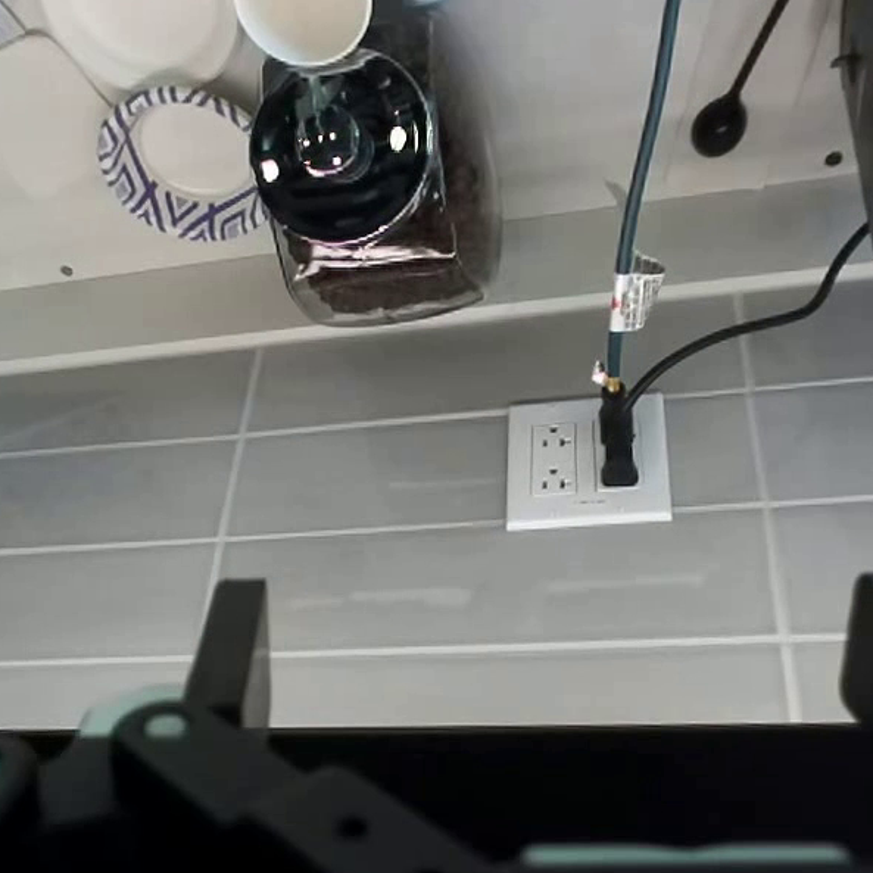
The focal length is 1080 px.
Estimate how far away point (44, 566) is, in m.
0.882
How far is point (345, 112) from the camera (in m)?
0.722
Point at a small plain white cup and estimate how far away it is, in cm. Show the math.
Location: (318, 24)
Opposite edges: (236, 10), (371, 10)
Size in pixels = 371 − 236 = 135 px
Physical size ≈ 8.8 cm
Depth = focal length × physical size / size in pixels = 1080 × 8.8 / 135 = 70.4 cm
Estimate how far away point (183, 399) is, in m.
0.952
